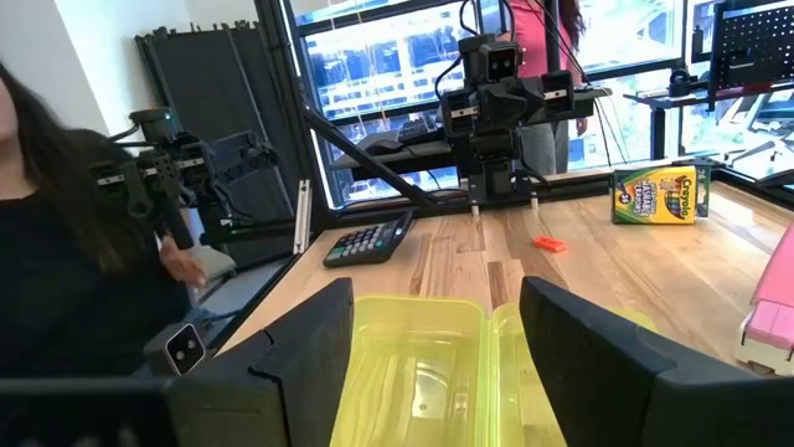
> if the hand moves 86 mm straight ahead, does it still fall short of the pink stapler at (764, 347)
yep
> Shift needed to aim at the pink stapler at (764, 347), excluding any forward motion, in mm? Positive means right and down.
(+254, +131)
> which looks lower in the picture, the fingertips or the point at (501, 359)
the point at (501, 359)
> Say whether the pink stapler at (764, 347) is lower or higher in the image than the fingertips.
lower
